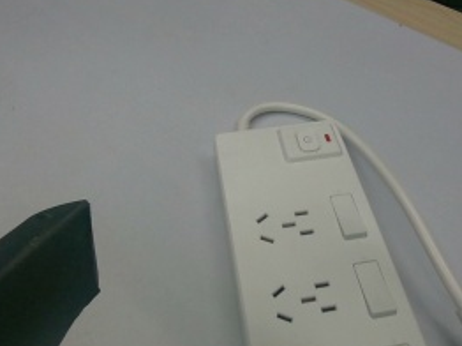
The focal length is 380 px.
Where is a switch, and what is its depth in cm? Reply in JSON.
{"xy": [378, 299], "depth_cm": 19.4}
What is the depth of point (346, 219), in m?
0.219
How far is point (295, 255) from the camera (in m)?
0.209
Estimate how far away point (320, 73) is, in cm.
32.7
